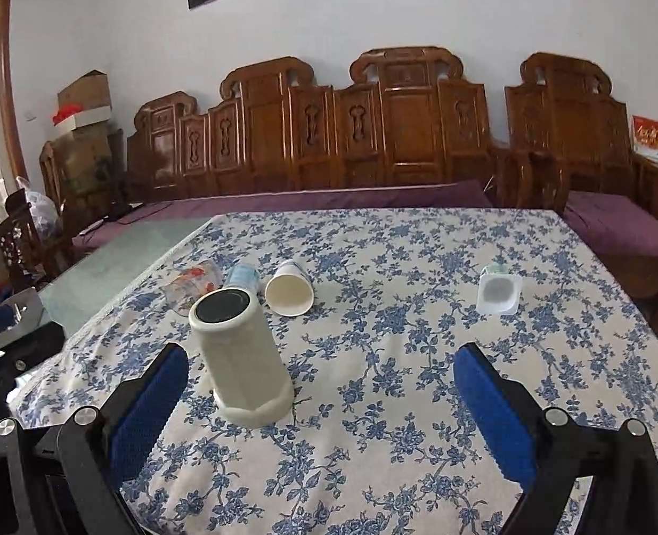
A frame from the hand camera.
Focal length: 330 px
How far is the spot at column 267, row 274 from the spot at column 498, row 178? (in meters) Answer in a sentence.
The distance from the spot at column 267, row 274 to the spot at column 498, row 178 is 0.926 m.
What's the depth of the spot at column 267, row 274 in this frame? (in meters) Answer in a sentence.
In this image, the depth of the spot at column 267, row 274 is roughly 0.611 m.
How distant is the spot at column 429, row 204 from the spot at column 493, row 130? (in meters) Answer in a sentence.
The distance from the spot at column 493, row 130 to the spot at column 429, row 204 is 0.581 m.
